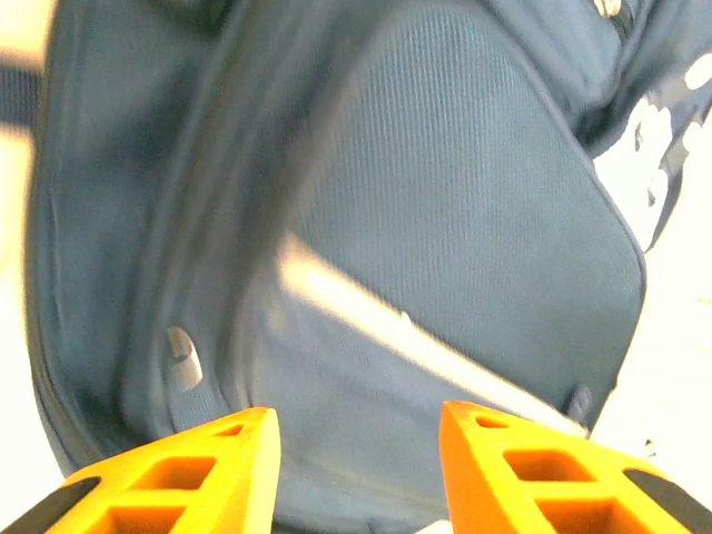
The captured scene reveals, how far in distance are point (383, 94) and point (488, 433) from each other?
0.107 m

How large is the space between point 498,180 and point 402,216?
0.046 m

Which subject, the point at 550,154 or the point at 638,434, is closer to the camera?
the point at 550,154

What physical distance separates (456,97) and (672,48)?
5.26 inches

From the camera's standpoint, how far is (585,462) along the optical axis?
6.5 cm

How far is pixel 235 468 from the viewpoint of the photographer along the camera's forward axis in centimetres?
6.6

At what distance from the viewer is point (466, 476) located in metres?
0.073

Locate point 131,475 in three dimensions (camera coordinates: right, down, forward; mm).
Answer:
(-33, 32, 65)

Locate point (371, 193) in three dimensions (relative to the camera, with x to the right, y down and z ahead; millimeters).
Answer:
(7, -25, 155)

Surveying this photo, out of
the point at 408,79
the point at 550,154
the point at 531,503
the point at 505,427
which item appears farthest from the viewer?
the point at 550,154

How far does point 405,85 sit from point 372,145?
0.022m

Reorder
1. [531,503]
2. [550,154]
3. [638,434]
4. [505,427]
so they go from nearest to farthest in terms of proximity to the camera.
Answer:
[531,503], [505,427], [550,154], [638,434]

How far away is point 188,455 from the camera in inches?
2.83

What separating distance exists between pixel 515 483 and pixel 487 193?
136 mm

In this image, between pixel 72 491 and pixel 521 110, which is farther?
pixel 521 110

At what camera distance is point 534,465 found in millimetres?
73

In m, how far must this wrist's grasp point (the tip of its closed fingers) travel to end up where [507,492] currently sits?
0.041

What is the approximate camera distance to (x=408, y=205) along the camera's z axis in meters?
0.164

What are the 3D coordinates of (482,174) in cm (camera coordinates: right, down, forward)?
(5.2, -3.6, 17.2)

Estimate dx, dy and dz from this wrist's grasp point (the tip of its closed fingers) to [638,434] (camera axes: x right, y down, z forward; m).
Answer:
(0.444, 0.230, 0.572)

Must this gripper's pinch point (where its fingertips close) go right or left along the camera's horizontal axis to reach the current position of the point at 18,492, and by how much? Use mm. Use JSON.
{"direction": "left", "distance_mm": 139}

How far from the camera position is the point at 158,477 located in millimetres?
71

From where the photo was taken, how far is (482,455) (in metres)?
0.067

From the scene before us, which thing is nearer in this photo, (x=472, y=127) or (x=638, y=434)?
(x=472, y=127)

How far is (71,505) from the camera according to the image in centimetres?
5.8

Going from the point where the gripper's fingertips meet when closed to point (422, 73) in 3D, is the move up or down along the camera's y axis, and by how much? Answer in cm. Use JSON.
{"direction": "up", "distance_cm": 9.7}

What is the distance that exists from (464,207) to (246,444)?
13.2 cm
